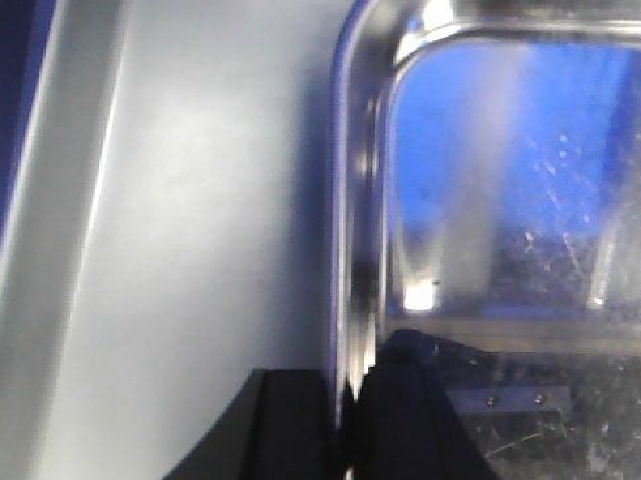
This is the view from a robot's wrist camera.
The estimated depth of the shelf near <216, 201> from the camera is 14.4 centimeters.
Along the camera's viewing axis, the silver tray near <556, 266> is 14.0 centimeters out.
The surface at <278, 376> is farther from the camera than the surface at <281, 470> by 2.3 centimeters.
The distance from the camera to the surface at <264, 257> comes out to 14.4 centimeters.
Seen from the camera, the surface at <226, 465> lies at a depth of 8.2 centimeters.
